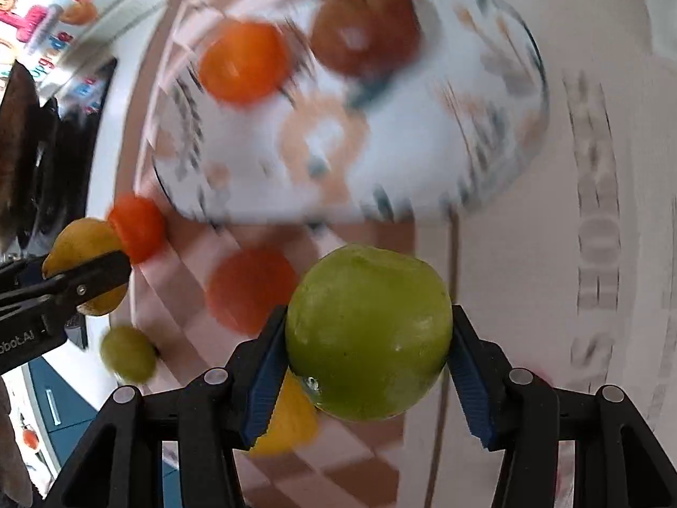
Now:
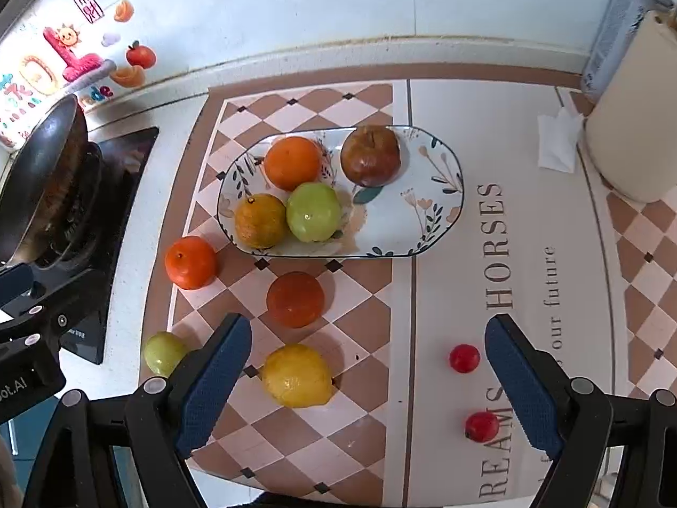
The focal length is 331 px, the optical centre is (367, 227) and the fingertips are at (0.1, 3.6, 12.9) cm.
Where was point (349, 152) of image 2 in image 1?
[322, 22]
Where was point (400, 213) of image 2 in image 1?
[428, 127]
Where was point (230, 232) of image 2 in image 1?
[166, 181]
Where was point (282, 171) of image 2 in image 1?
[222, 74]
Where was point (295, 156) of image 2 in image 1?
[239, 48]
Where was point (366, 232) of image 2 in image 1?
[367, 165]
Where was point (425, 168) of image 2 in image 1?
[471, 46]
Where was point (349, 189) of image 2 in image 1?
[338, 92]
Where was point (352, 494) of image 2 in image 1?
out of view
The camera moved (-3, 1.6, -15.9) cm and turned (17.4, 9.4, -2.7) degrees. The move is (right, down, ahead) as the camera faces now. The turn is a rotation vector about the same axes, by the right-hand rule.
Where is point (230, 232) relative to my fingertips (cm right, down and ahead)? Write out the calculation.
Same point in image 1: (166, 181)
Lens distortion: too large to triangulate
Estimated depth ~ 34.7 cm
Right of the camera ~ -15.3 cm
Down from the camera ~ 0.6 cm
From the fingertips = (right, down, depth) - fingertips = (-15.3, 0.6, 34.7) - (0.1, 3.6, 12.9) = (-15.4, -3.0, 21.8) cm
Would the fingertips close on that exact spot? no
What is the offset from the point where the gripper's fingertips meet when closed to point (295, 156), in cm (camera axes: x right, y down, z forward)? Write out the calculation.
Same point in image 1: (239, 48)
Lens distortion: too large to triangulate
Estimated depth ~ 34.0 cm
Right of the camera ~ -7.6 cm
Down from the camera ~ -7.5 cm
From the fingertips = (right, down, depth) - fingertips = (-7.6, -7.5, 34.0) - (0.1, 3.6, 12.9) = (-7.7, -11.1, 21.1) cm
Would the fingertips close on that exact spot? no
